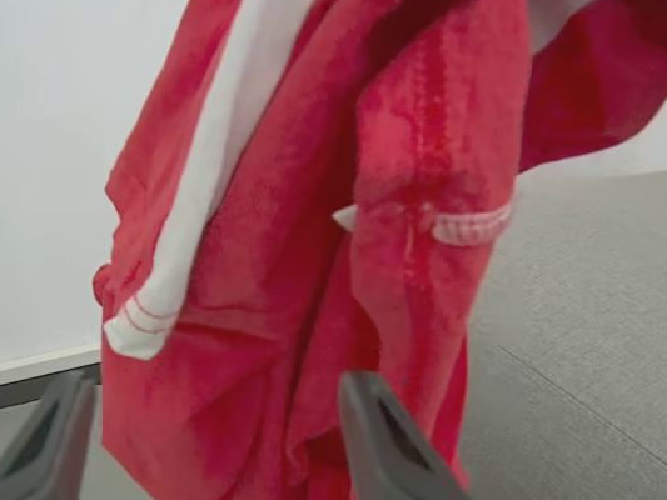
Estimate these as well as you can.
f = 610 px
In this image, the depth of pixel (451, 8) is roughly 12.0 centimeters.
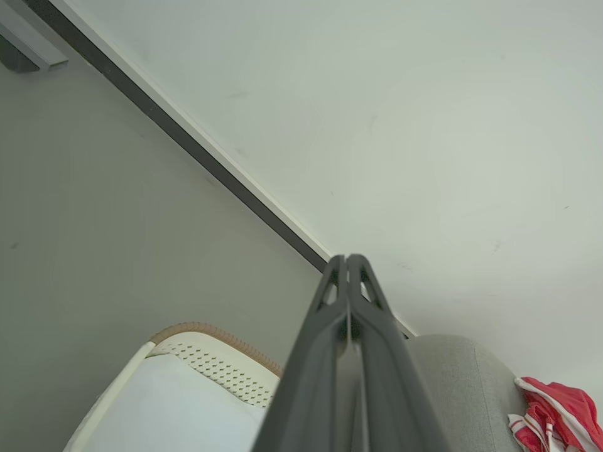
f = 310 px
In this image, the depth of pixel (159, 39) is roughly 61.3 centimeters.
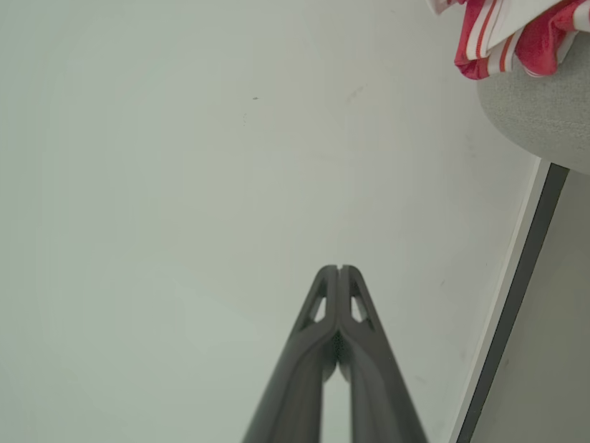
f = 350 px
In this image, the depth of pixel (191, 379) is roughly 81.3 centimeters.
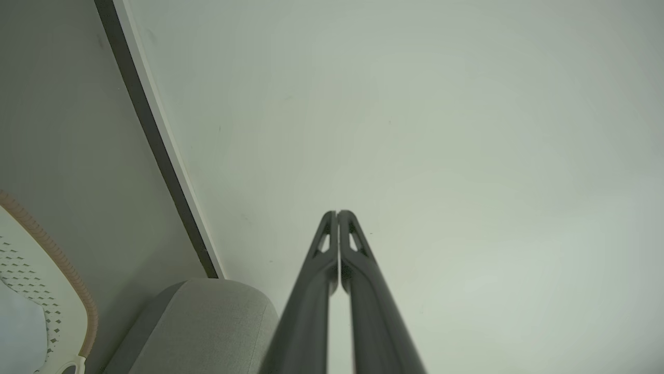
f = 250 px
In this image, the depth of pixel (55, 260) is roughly 30.2 centimeters.
